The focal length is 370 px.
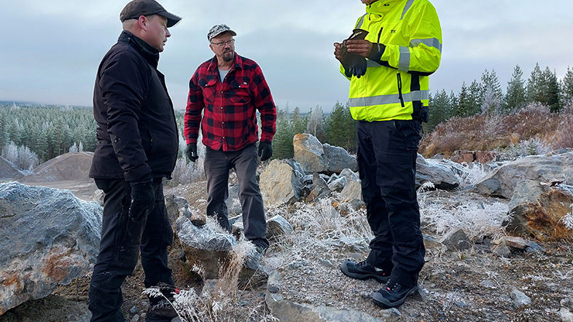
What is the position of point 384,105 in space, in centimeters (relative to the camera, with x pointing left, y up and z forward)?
(-64, 37, 248)

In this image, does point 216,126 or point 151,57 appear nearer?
point 151,57

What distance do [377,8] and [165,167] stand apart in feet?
6.07

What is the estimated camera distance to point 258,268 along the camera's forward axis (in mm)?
3130

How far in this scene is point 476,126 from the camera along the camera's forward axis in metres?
21.6

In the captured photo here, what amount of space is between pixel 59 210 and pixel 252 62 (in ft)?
7.89

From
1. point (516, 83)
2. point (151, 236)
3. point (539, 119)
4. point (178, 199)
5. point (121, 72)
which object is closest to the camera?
point (121, 72)

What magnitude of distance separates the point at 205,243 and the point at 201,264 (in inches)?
7.5

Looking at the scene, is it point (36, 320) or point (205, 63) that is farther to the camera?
point (205, 63)

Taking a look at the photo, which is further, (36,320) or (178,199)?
(178,199)

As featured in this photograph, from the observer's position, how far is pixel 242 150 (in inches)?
160

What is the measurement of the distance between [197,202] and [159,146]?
5.85 meters

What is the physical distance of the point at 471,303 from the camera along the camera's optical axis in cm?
262

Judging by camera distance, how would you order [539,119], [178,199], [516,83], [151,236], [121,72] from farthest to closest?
[516,83], [539,119], [178,199], [151,236], [121,72]

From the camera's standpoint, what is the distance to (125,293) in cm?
307

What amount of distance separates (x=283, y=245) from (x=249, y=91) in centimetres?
171

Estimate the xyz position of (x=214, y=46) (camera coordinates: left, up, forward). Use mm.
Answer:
(773, 1231, 3915)

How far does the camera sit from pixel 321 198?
5.98 metres

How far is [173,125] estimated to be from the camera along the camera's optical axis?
2645 mm

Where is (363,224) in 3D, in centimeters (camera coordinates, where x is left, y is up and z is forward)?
(-90, -74, 446)

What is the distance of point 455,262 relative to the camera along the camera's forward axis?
3340mm

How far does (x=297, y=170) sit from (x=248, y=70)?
3154 millimetres

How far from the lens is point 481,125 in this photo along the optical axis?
21289mm
